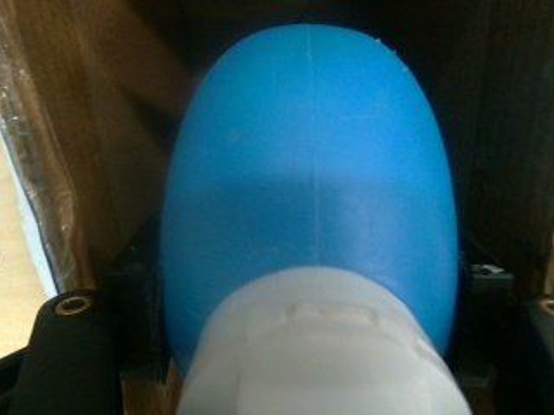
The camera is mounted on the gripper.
Work out how far pixel (125,56) is from the camera's viewpoint.

Maybe 11.0 centimetres.

Is the distance from the camera to pixel (99,97) smaller than the distance from the camera to pixel (32,42)? Return a boolean.

false

How far is it from pixel (99,97) over to pixel (539,66)?

Just about 9.4 centimetres.

Give me the range from the camera to pixel (68,90).

About 7.5 centimetres from the camera.

need distance pixel (125,56) to pixel (302,242)

roughly 8.4 centimetres

I'd like the distance from the camera to pixel (539,66).

Its depth is about 7.3 centimetres.

Distance of pixel (302,242) from the lens?

Somewhere near 6.8 centimetres.

